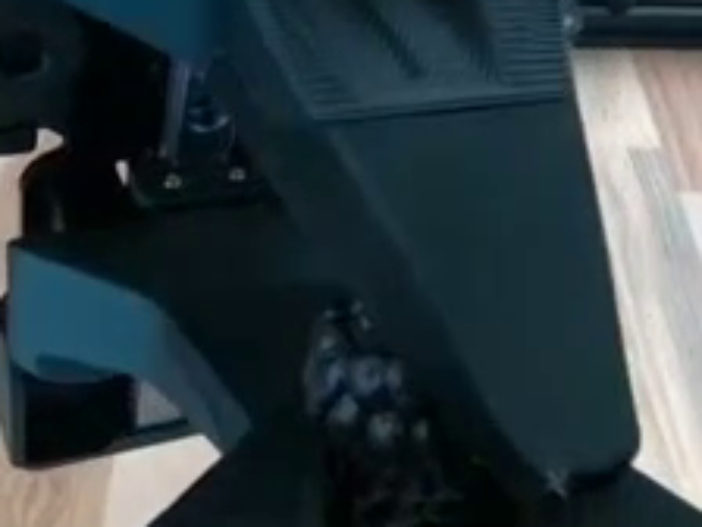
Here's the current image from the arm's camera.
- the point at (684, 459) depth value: 34.0 centimetres
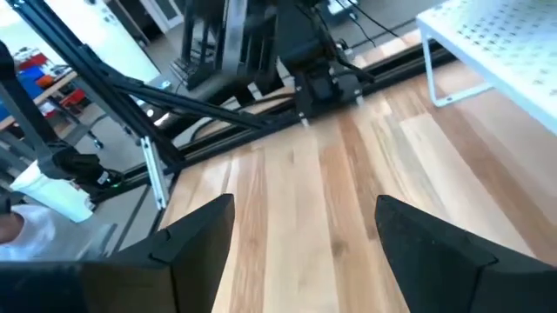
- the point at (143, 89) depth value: 51.5 centimetres
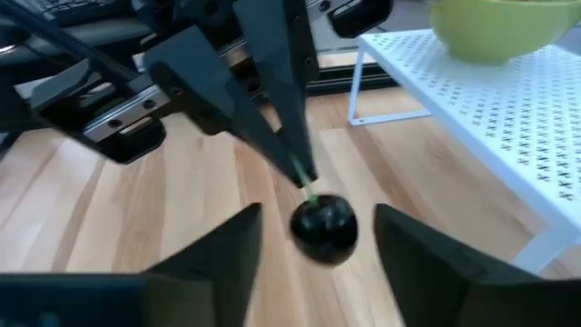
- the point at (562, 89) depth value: 27.5 centimetres
